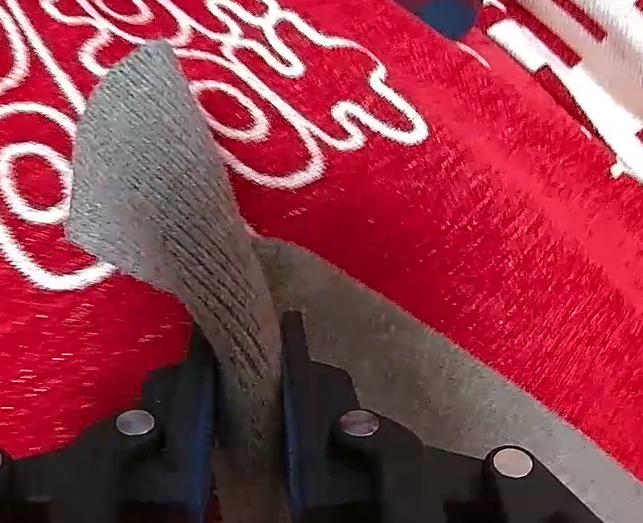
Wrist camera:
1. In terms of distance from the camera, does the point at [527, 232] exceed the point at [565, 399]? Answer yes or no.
yes
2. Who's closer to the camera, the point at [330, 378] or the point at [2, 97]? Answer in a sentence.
When the point at [330, 378] and the point at [2, 97] are compared by distance to the camera, the closer is the point at [330, 378].
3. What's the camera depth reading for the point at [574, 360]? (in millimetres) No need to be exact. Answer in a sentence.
In this image, the depth of the point at [574, 360] is roughly 175 mm.
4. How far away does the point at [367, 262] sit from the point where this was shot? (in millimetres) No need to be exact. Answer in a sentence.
The point at [367, 262] lies at roughly 163 mm from the camera.
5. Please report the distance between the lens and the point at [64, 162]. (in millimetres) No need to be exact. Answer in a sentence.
Looking through the camera, the point at [64, 162] is about 142 mm away.
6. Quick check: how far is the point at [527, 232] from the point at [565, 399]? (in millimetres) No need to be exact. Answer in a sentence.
The segment joining the point at [527, 232] and the point at [565, 399] has a length of 69 mm.
